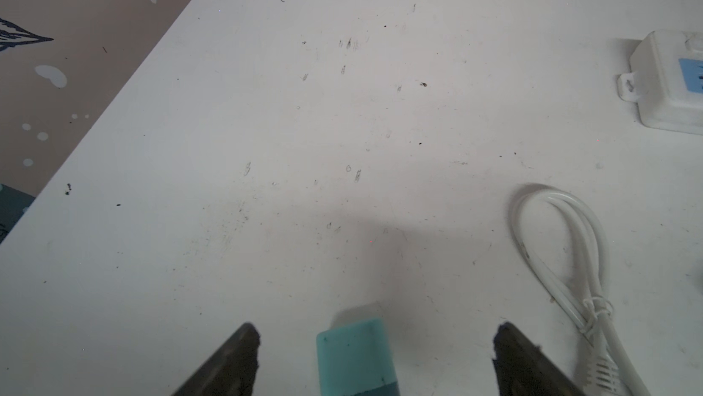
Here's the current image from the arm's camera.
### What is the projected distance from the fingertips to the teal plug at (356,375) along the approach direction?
3.1 centimeters

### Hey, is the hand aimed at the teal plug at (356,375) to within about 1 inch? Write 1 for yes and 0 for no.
0

